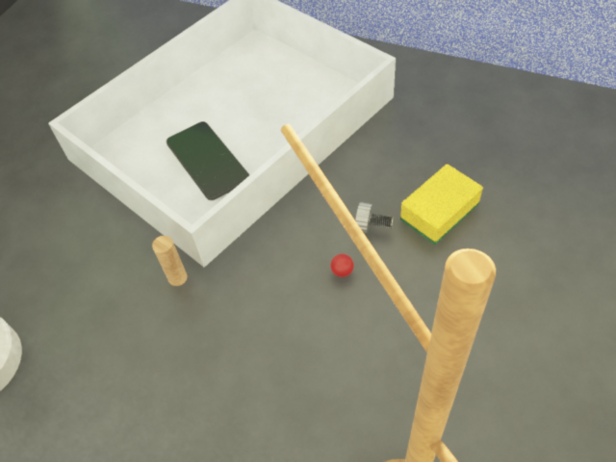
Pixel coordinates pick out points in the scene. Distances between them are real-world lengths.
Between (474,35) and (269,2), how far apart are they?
0.371 meters

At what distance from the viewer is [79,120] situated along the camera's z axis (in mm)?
903

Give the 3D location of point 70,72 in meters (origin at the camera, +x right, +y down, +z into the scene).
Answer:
(-0.399, -0.266, 1.054)

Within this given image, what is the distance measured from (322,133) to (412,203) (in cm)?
16.2

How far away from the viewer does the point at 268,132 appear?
3.076ft

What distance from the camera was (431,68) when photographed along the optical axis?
1.000m

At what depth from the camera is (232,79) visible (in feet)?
3.322

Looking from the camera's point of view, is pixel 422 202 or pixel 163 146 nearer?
pixel 422 202

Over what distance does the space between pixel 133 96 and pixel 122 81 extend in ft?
0.117

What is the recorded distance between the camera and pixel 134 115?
0.977 meters

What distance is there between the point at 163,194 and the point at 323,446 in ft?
1.361

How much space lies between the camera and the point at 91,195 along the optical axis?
0.891 meters

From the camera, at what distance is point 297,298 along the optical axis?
0.771 metres

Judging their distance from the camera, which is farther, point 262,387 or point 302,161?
point 262,387

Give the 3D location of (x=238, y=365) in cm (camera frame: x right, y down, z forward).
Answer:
(-8.1, 15.5, 72.5)

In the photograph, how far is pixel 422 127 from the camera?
0.926 metres

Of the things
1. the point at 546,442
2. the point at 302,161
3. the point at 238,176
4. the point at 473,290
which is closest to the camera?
the point at 473,290
